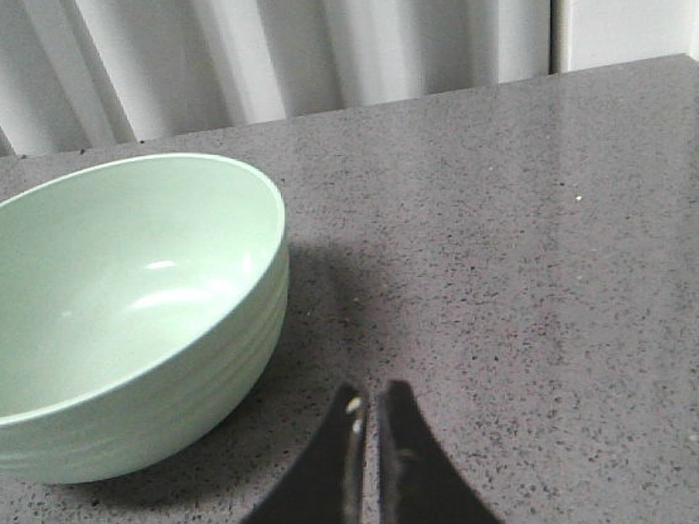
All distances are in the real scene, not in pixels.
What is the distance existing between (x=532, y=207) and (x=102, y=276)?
28.4 centimetres

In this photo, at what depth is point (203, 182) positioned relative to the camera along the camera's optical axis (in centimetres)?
36.5

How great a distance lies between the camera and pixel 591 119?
507 millimetres

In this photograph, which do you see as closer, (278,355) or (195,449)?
(195,449)

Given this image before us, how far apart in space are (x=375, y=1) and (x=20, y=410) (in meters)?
0.448

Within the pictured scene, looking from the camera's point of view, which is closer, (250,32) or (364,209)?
(364,209)

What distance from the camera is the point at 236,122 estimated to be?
65.7 centimetres

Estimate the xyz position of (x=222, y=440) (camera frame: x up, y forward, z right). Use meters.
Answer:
(-0.090, 0.315, -0.064)

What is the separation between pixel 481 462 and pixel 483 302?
0.350ft

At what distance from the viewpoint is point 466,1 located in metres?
0.580

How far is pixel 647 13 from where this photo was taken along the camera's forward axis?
55.1cm

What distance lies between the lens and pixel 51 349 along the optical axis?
362 millimetres

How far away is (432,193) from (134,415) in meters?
0.288

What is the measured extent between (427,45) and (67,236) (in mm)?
380

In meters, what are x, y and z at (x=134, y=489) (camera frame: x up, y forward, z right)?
(-0.108, 0.301, -0.102)

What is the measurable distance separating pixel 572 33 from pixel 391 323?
372 millimetres

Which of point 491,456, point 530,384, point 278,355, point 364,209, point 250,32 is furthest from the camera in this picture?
point 250,32

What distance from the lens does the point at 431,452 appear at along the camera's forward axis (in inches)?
3.46

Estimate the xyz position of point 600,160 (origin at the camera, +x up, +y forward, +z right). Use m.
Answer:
(0.076, 0.456, 0.187)

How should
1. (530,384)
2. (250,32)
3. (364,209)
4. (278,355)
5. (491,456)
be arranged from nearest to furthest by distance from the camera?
(491,456)
(530,384)
(278,355)
(364,209)
(250,32)

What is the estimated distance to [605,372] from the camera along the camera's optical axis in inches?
11.92

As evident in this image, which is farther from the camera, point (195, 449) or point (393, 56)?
point (393, 56)

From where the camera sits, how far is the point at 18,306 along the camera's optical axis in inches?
14.24
